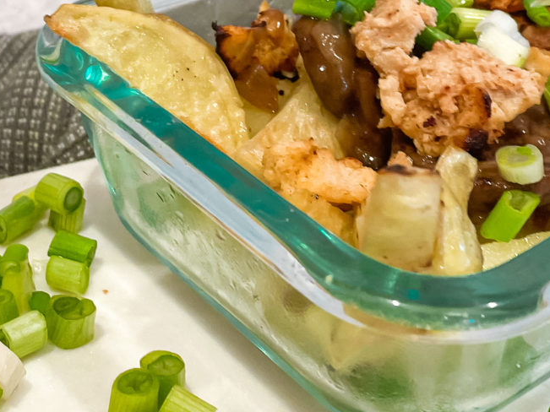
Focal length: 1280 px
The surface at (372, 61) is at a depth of 34.9cm.
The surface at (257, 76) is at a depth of 37.0cm.
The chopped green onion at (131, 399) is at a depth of 31.2cm.
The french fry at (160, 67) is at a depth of 35.1cm.
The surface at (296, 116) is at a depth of 35.5cm.
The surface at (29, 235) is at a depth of 38.3cm.
